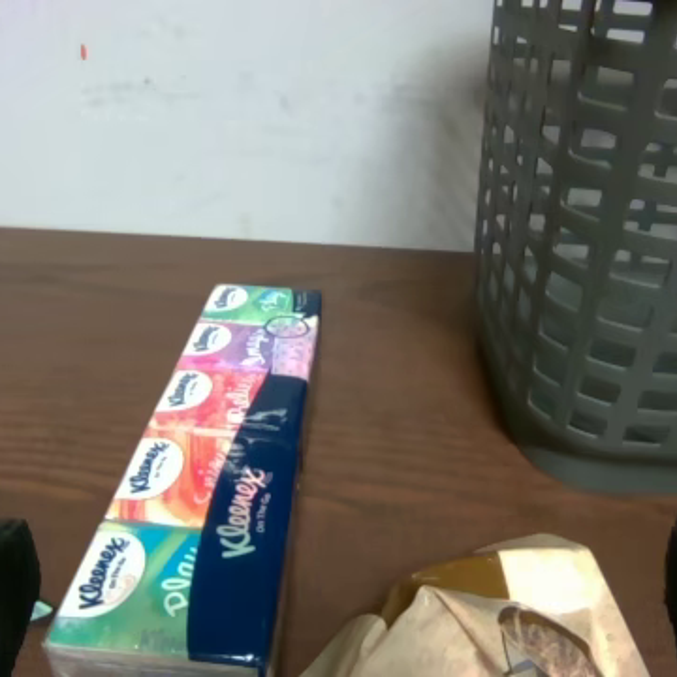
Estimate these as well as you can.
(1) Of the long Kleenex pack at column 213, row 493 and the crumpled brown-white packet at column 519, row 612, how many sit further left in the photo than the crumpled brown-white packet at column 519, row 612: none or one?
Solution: One
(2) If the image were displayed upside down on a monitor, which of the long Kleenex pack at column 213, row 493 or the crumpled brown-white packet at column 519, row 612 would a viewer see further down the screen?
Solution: The long Kleenex pack
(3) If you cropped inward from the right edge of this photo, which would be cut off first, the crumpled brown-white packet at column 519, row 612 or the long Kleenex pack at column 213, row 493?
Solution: The crumpled brown-white packet
